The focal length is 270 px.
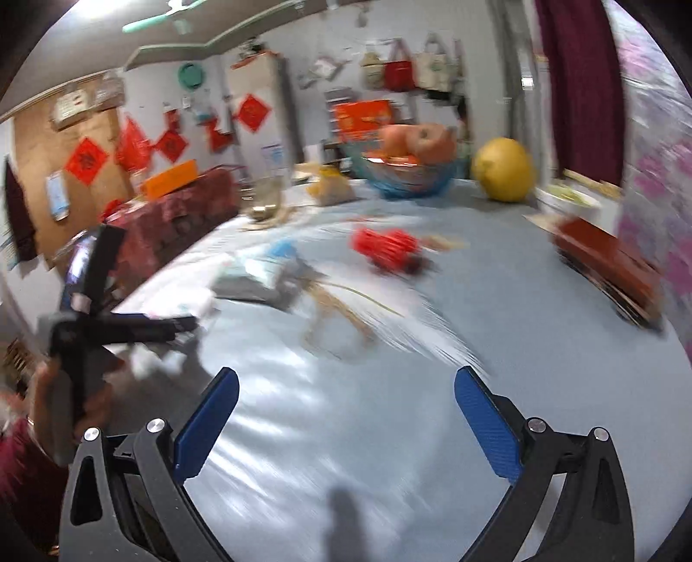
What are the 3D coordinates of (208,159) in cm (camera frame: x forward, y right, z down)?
(243.0, -158.2, -153.9)

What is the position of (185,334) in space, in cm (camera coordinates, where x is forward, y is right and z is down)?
(24.2, -17.1, 4.2)

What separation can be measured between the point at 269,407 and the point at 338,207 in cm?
41.6

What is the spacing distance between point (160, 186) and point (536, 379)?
5.973 feet

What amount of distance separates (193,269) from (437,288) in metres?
0.357

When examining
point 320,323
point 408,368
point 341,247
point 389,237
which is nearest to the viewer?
point 408,368

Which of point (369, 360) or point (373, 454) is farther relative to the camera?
point (369, 360)

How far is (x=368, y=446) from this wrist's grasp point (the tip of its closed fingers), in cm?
5.3

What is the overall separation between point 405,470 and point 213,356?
0.183m

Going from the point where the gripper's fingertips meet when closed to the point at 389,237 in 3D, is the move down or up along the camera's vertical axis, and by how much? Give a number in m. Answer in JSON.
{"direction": "up", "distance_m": 0.097}

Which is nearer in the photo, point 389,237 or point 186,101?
point 389,237

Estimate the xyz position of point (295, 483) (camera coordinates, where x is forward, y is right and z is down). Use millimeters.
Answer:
(121, -30, 106)

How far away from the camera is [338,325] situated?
0.739ft

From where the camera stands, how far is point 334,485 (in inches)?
4.64

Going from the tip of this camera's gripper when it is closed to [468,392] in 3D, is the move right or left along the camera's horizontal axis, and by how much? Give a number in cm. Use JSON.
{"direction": "right", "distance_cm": 4.8}

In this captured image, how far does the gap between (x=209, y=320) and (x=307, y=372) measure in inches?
5.48

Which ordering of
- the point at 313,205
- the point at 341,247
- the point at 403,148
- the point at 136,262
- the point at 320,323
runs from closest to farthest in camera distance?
the point at 320,323 < the point at 341,247 < the point at 403,148 < the point at 313,205 < the point at 136,262

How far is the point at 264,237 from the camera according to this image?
426mm

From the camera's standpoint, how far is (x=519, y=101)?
1.354 meters

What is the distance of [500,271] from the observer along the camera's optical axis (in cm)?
25.3

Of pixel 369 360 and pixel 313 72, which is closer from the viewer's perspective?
pixel 369 360

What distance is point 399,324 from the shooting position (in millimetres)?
215

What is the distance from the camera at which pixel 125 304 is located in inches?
12.85

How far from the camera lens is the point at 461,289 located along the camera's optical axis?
23.9cm

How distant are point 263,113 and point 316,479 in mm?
2677

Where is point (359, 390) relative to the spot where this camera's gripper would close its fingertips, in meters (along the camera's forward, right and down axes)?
(0.041, 0.006, 0.027)

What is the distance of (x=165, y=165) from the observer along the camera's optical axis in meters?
1.931
